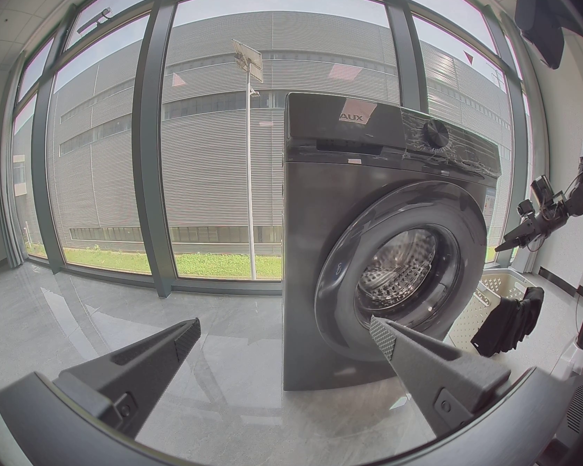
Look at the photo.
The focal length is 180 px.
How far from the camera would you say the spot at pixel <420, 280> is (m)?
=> Maybe 0.450 m.
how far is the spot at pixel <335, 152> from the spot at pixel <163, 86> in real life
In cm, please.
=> Approximately 115.7 cm.
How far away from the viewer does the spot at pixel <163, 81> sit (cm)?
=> Maybe 69.7 cm.
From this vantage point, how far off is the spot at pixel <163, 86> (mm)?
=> Roughly 708 mm.
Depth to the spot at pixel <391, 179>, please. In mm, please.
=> I'd estimate 301 mm.
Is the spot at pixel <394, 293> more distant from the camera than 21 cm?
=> Yep.
